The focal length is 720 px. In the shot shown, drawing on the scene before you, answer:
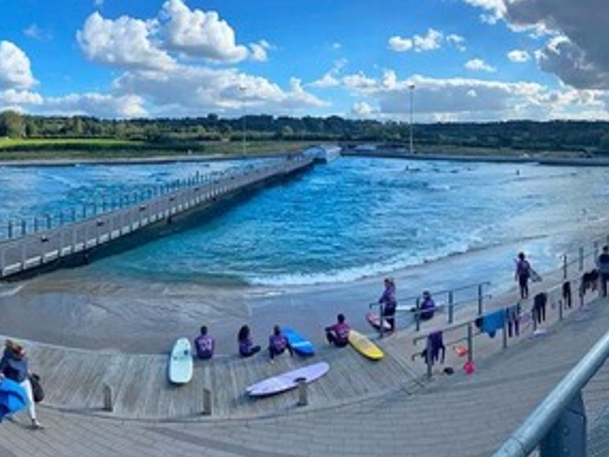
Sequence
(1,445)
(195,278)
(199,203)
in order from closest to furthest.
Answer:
1. (1,445)
2. (195,278)
3. (199,203)

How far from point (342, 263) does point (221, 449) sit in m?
23.1

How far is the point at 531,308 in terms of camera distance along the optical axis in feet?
69.1

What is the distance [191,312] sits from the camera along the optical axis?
22459 millimetres

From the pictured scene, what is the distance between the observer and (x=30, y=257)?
92.0 ft

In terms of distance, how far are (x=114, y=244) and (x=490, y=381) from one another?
84.0 ft

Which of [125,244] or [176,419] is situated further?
[125,244]

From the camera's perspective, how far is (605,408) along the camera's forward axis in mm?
2868

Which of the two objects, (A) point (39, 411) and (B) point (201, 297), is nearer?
(A) point (39, 411)

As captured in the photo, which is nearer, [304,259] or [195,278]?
[195,278]

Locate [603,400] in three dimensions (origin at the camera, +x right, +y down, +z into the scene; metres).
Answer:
(1.06, 0.62, 2.83)

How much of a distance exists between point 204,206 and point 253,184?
21.4m

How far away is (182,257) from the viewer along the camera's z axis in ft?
114

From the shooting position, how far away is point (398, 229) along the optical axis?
4698cm

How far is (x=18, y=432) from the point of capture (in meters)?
11.0

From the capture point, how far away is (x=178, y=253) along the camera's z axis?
36.2 m

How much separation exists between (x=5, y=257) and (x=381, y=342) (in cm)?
1657

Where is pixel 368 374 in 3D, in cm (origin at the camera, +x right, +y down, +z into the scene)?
(125, 300, 1514)

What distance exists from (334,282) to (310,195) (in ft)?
147

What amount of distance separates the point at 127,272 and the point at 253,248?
964 cm

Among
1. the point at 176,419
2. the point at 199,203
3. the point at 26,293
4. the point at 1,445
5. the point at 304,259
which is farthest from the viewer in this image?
the point at 199,203

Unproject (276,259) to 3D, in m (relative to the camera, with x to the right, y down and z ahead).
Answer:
(-1.43, 1.50, 35.06)

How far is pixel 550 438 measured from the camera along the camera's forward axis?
2239 millimetres
